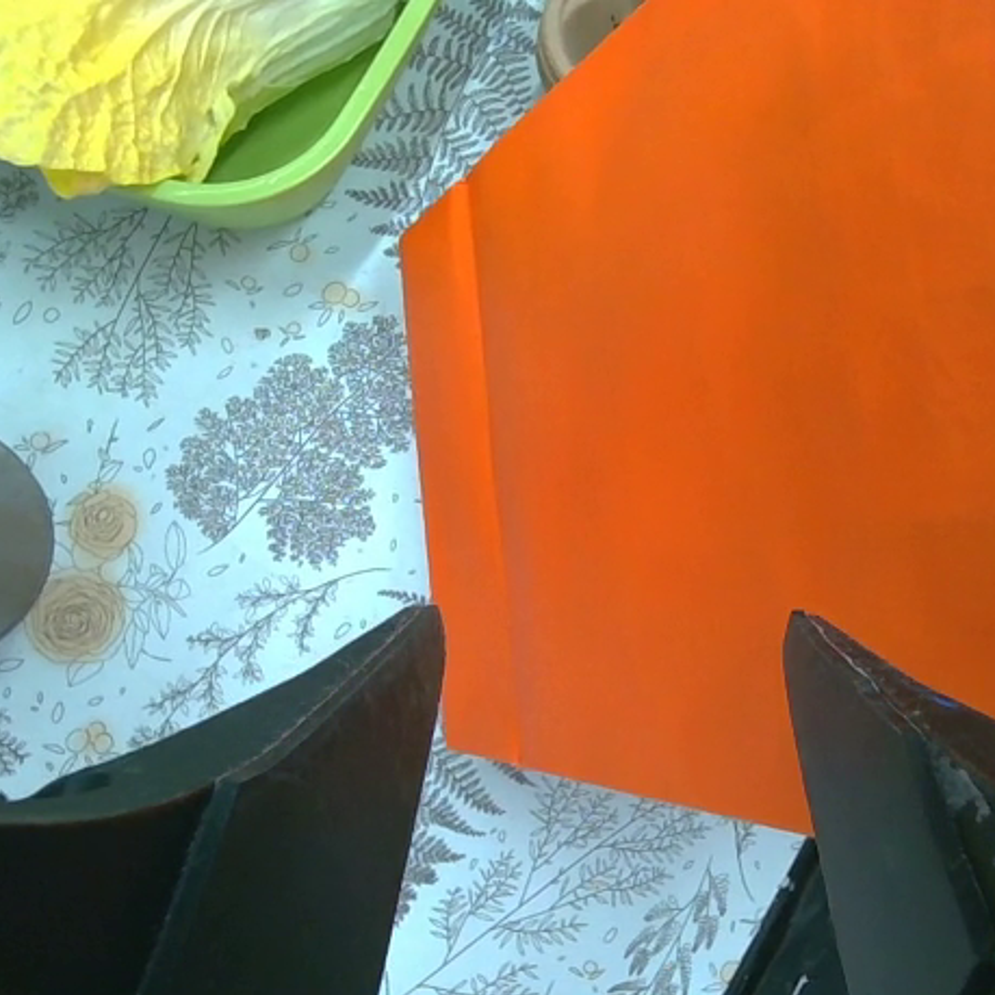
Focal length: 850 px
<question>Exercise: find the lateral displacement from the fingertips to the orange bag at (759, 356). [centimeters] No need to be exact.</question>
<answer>right by 3</answer>
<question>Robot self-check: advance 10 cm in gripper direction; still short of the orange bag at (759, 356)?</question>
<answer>no</answer>
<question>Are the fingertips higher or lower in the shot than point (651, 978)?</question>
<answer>higher</answer>
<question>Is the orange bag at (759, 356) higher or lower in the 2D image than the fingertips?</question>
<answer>higher</answer>
